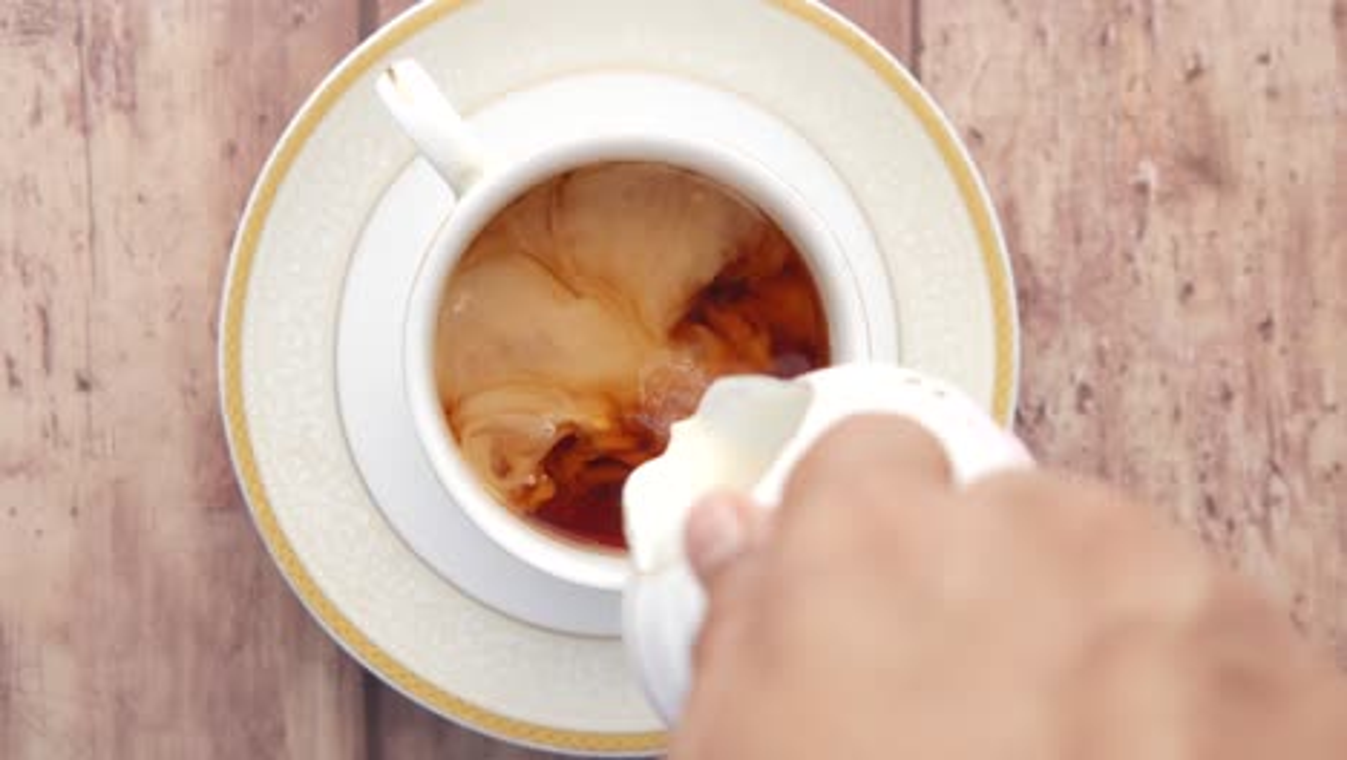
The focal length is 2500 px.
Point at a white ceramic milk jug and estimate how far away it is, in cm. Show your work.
Location: (761, 470)
Endpoints: (626, 591), (925, 375)
Size in pixels = √((925 − 626)² + (591 − 375)²) = 369 px
Physical size ≈ 6.1 cm
Distance = focal length × physical size ÷ size in pixels = 2500 × 6.1 ÷ 369 = 41.3 cm
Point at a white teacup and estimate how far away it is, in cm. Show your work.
Location: (505, 188)
Endpoints: (418, 436), (706, 142)
Size in pixels = √((706 − 418)² + (436 − 142)²) = 412 px
Physical size ≈ 8.3 cm
Distance = focal length × physical size ÷ size in pixels = 2500 × 8.3 ÷ 412 = 50.4 cm
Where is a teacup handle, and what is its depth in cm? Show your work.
Location: (433, 125)
Endpoints: (389, 67), (473, 182)
Size in pixels = √((473 − 389)² + (182 − 67)²) = 142 px
Physical size ≈ 2.8 cm
Distance = focal length × physical size ÷ size in pixels = 2500 × 2.8 ÷ 142 = 49.3 cm
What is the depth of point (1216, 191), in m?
0.605
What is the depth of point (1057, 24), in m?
0.598
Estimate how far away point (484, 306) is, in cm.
53.8
